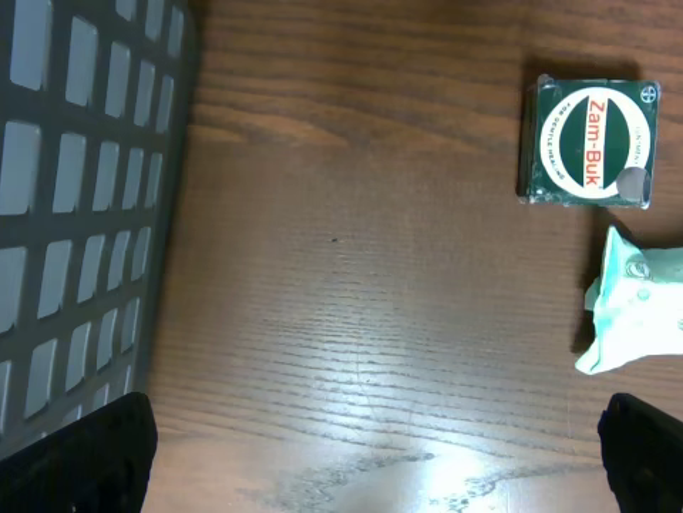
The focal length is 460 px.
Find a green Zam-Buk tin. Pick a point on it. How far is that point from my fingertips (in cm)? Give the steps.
Where the fingertips would meet: at (369, 421), depth ≈ 9.5 cm
Green Zam-Buk tin: at (589, 123), depth ≈ 23.3 cm
Forward = object depth - fingertip depth = 23.3 - 9.5 = 13.8 cm
Right of the fingertips ≈ 11.0 cm
Down from the fingertips ≈ -10.2 cm
Straight-line distance = sqrt(forward^2 + right^2 + down^2) = sqrt(13.8^2 + 11.0^2 + (-10.2)^2) = 20.4 cm
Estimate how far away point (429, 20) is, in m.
0.26
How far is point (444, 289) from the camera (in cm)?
26.9
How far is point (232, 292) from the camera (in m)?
0.28
